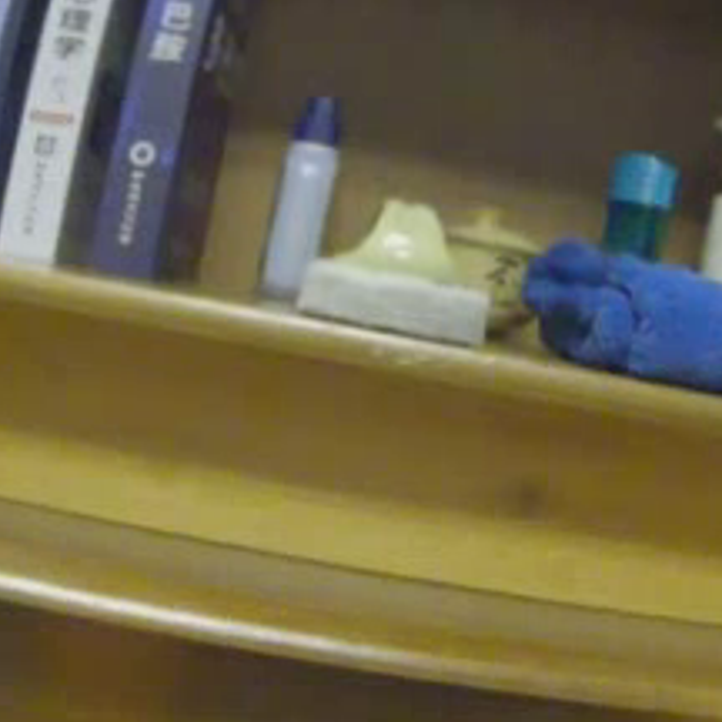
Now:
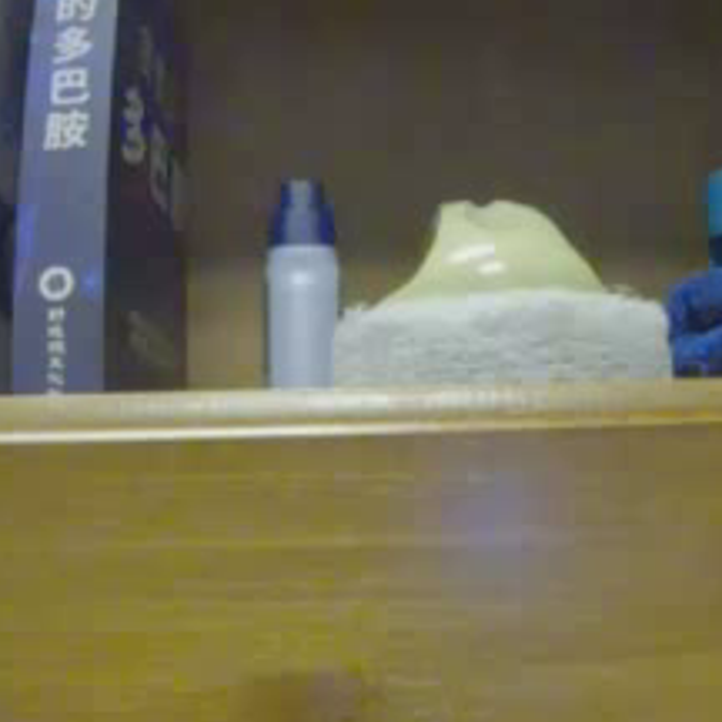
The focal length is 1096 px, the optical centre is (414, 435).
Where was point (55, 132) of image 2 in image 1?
[161, 47]
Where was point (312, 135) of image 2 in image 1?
[345, 53]
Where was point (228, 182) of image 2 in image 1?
[275, 79]
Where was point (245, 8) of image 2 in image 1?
out of view
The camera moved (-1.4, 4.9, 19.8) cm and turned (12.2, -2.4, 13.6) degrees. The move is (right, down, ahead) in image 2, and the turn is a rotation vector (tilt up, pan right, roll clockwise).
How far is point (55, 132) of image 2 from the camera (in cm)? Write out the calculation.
In image 1: (161, 47)
Lens distortion: too large to triangulate
Depth by eye ≈ 37.9 cm
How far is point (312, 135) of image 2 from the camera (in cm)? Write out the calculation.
In image 1: (345, 53)
Lens distortion: too large to triangulate
Depth by eye ≈ 55.6 cm
